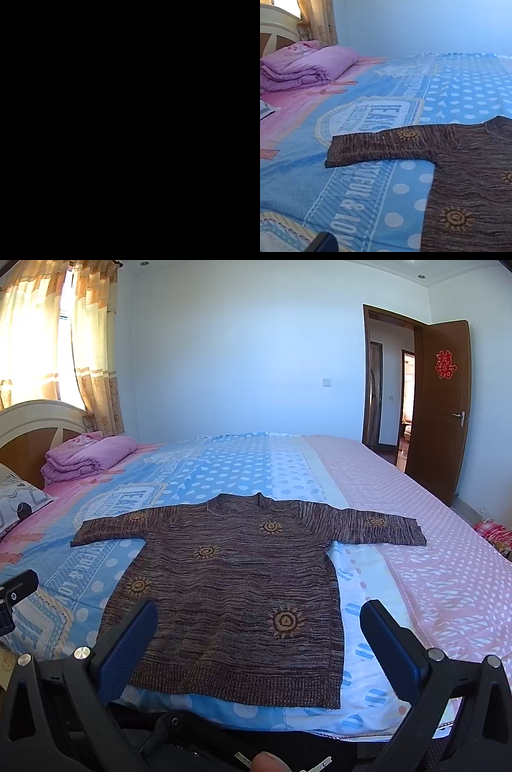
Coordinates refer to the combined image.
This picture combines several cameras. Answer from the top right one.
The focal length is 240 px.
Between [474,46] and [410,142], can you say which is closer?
[410,142]

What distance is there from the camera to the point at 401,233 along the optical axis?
0.334 m

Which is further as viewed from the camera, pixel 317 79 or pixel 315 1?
pixel 315 1

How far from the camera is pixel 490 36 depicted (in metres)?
2.142

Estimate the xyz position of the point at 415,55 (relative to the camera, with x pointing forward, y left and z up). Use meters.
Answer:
(1.550, -0.176, 0.463)

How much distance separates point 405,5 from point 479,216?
2340mm

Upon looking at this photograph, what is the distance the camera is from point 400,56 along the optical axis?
1578 millimetres

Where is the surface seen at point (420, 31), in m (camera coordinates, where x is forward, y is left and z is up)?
(2.308, -0.308, 0.961)

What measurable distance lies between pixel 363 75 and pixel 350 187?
824mm

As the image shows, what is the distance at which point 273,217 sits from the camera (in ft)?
1.261

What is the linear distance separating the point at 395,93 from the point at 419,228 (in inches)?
24.27

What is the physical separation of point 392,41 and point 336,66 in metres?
1.339

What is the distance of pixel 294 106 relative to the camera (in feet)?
2.930

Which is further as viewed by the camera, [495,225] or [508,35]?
[508,35]

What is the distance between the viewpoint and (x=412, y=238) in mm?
323

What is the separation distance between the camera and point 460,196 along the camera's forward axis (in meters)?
0.381

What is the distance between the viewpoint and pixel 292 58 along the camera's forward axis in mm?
1254

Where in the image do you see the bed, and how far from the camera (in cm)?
(293, 188), 45.6 cm
